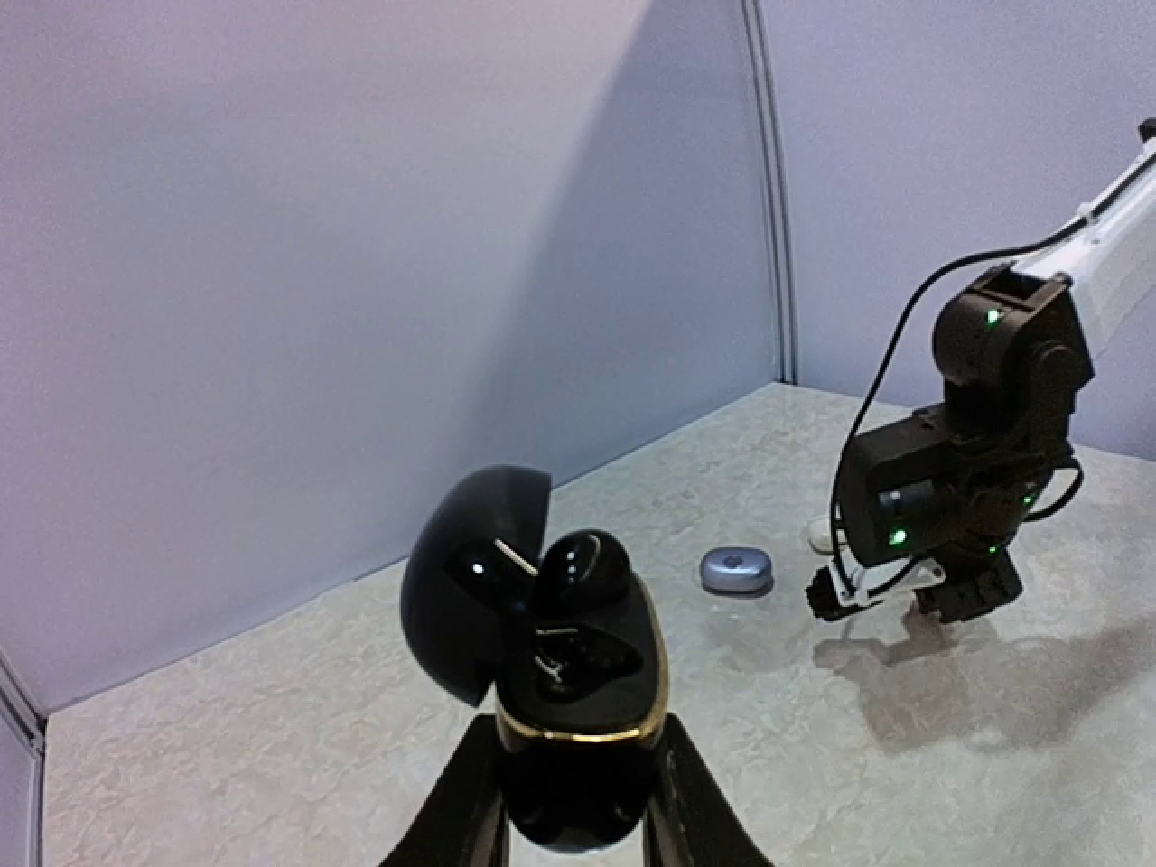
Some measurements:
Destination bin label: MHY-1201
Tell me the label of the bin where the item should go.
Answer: The item should go in the bin labelled MHY-1201.
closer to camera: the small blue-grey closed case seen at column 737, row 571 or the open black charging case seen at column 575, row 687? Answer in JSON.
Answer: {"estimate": "open black charging case"}
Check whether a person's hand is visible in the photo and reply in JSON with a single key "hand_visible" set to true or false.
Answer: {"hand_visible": false}
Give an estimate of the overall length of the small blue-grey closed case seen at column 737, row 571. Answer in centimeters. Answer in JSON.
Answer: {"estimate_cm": 6.3}
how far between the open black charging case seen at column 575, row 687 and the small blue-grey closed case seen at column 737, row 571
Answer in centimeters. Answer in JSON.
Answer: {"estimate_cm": 45.9}
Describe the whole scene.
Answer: A black gripper in the foreground holds an open, glossy black case with a gold-coloured rim above a pale, marbled surface. Farther back, a small blue-grey closed case sits on the surface near a black and white robot arm with green lights, and a whitish object is partly hidden behind the arm. Plain pale lavender panels enclose the area.
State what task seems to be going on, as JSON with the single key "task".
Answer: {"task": "holding up an open black earbud-style case with a gripper, possibly to move or handle it"}
